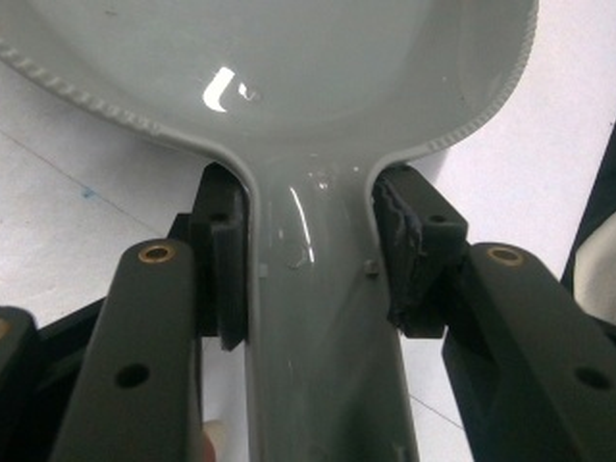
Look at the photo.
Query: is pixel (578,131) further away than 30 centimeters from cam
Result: No.
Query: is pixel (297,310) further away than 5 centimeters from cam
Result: Yes.
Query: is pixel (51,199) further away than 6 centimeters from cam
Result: Yes.
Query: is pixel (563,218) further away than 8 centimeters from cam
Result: Yes.
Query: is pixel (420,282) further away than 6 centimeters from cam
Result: Yes.
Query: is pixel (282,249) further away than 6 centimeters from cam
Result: Yes.
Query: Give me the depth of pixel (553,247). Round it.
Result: 17 centimeters.
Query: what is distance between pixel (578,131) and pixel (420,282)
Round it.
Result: 15 centimeters.
